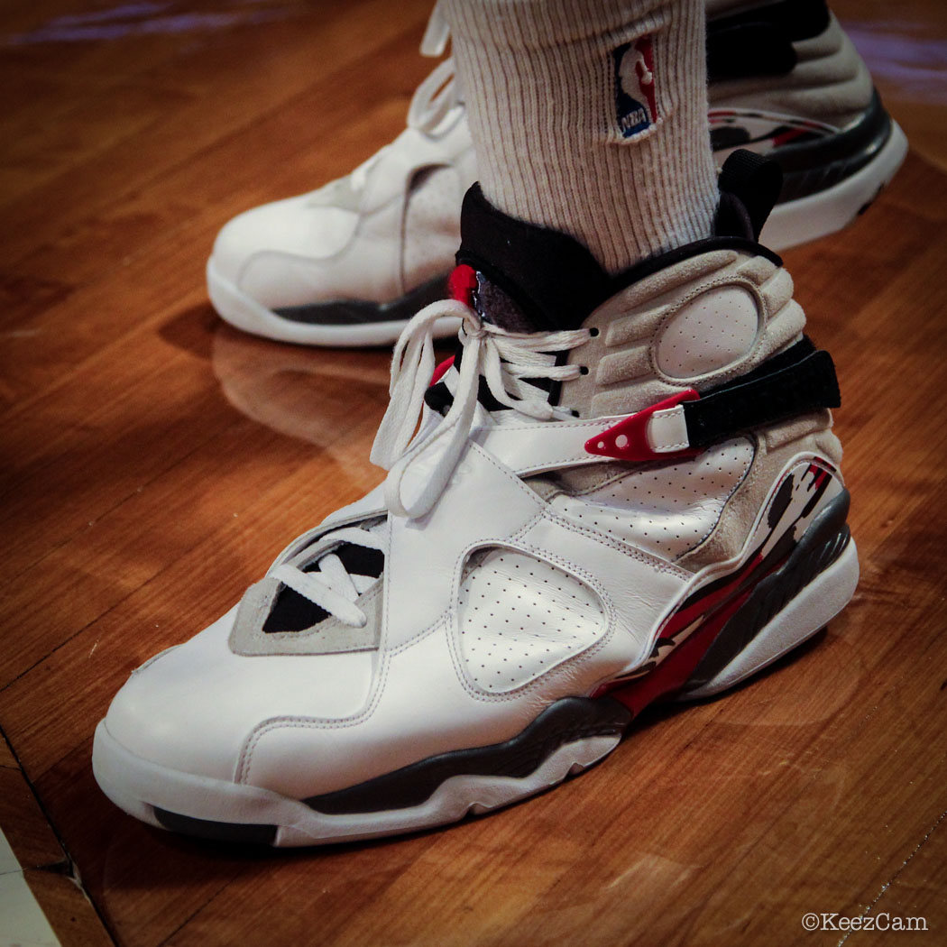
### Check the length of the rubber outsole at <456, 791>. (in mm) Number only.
289

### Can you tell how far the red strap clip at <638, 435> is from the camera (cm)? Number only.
66.0

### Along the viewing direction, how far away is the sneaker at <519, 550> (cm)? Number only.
66.8

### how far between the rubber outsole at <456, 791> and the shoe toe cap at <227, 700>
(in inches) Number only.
3.7

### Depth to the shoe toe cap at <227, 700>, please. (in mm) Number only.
650

